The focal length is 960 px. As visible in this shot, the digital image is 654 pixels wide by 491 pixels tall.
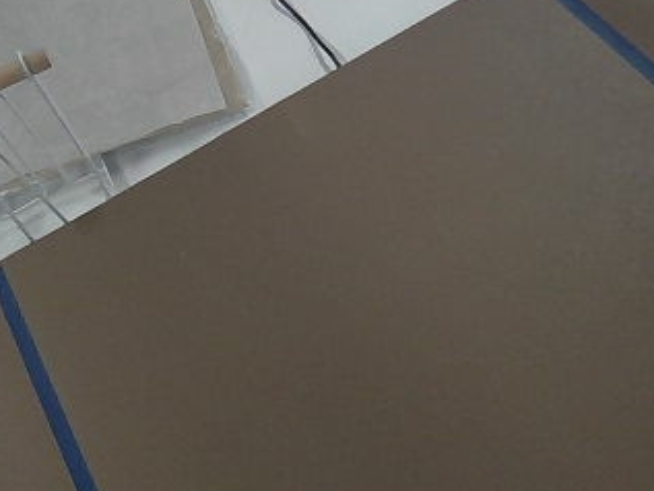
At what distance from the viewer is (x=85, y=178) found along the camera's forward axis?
29.28 inches

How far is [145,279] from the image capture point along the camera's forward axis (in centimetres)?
57.0

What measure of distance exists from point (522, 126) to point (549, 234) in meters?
0.076

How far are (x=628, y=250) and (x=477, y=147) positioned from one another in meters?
0.107

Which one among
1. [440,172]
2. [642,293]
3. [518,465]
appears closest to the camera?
[518,465]

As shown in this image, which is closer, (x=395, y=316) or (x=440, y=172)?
(x=395, y=316)

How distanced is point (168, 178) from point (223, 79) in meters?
0.188

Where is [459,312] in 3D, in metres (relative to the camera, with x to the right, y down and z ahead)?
(0.071, 0.036, 0.523)

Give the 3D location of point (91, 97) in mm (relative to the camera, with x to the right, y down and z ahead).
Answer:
(-195, -122, 785)

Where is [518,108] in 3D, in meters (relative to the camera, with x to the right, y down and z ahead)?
(0.115, -0.083, 0.586)

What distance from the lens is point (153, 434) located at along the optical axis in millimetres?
517

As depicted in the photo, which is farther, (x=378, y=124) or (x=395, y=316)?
(x=378, y=124)

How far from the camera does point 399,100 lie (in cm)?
60.4

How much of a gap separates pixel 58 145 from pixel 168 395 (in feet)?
1.008

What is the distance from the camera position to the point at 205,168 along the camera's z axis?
60.4cm

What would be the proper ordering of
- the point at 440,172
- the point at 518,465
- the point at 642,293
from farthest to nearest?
the point at 440,172
the point at 642,293
the point at 518,465

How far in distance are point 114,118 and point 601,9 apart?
1.245 ft

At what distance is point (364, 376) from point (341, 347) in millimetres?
21

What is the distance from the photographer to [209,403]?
52.1cm

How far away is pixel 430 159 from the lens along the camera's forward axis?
578 mm

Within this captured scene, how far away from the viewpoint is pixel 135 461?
1.675 feet

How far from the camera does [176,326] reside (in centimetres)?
54.9

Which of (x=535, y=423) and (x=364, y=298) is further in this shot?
(x=364, y=298)
